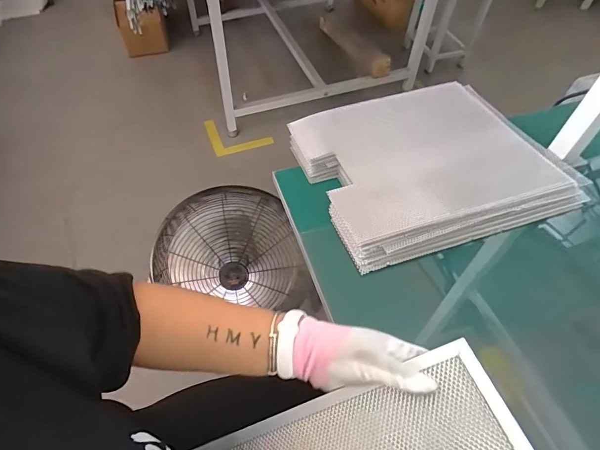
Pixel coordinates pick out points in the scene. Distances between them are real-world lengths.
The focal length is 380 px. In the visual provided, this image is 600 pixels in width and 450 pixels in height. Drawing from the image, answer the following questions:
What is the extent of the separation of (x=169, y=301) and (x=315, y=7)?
2462 mm

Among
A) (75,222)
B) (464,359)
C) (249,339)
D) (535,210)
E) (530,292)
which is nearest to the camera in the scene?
(464,359)

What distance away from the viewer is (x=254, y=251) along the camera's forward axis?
988 mm

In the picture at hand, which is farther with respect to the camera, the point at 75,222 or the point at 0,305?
the point at 75,222

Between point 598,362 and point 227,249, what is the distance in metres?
0.86

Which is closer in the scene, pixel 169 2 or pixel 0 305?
pixel 0 305

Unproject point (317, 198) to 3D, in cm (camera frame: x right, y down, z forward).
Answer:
(2.6, -4.3, 62.2)

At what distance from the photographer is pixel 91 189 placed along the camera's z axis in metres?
1.90

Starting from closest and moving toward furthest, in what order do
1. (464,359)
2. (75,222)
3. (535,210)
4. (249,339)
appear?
(464,359) < (249,339) < (535,210) < (75,222)

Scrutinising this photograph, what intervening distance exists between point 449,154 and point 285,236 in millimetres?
493

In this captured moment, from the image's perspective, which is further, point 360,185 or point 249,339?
point 360,185

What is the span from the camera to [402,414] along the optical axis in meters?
0.35

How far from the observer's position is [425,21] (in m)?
1.69

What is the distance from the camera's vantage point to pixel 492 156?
23.84 inches

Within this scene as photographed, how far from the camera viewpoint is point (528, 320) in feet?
3.14

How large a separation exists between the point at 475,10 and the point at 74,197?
2.19 meters

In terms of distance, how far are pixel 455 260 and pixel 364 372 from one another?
662 millimetres

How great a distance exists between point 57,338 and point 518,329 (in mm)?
1004

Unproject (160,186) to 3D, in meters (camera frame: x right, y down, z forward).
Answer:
(-0.739, -0.205, 1.930)

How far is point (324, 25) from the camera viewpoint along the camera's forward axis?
215.0 cm

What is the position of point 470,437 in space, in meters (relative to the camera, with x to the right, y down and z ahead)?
(0.139, 0.176, 0.327)

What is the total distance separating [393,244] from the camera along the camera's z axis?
0.50m

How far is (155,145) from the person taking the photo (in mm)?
1845
